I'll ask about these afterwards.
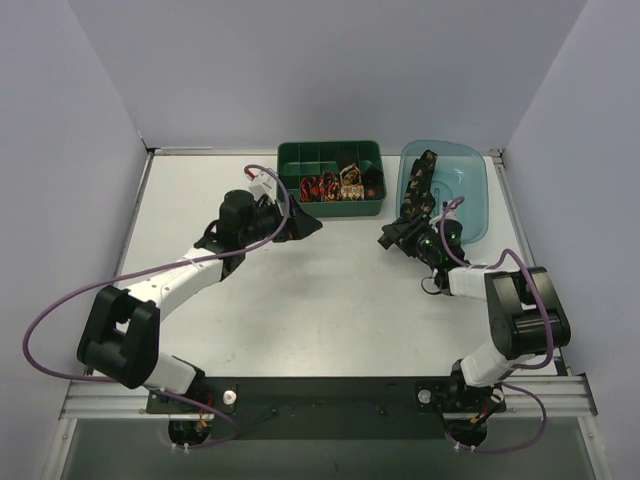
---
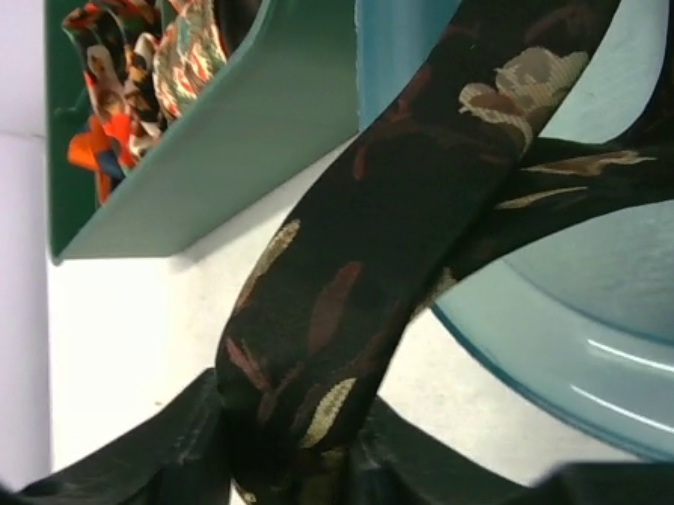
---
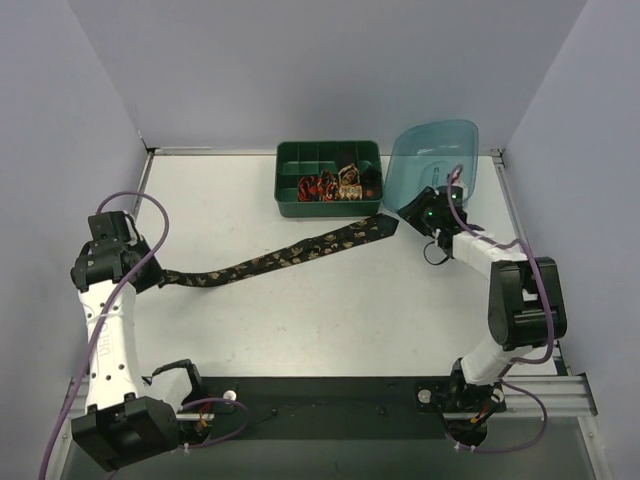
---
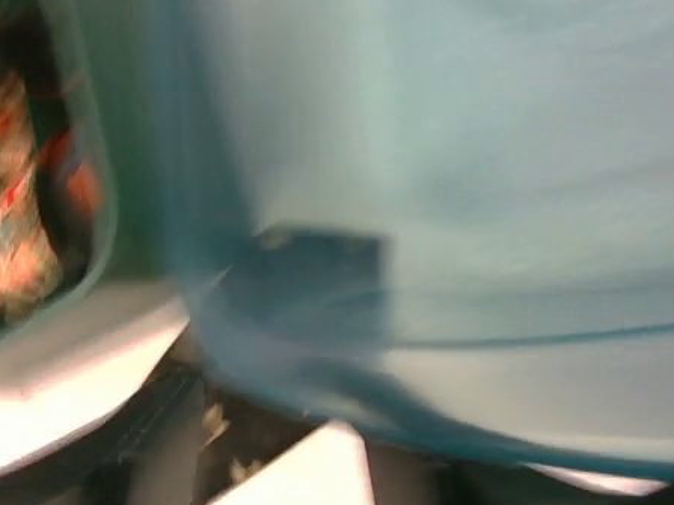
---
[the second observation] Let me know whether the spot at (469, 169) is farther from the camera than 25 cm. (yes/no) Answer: No.
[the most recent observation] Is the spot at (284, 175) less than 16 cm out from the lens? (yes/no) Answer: No.
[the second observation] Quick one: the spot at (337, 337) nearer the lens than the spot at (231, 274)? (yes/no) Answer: Yes.
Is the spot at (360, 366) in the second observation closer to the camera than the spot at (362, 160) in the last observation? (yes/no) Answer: Yes.
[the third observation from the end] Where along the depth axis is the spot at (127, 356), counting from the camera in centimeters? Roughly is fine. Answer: 50
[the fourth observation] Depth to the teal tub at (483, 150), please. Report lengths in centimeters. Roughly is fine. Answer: 21
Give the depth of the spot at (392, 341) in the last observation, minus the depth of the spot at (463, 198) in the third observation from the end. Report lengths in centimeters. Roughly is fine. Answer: 12
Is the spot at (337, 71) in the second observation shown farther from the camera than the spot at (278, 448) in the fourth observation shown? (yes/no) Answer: No.
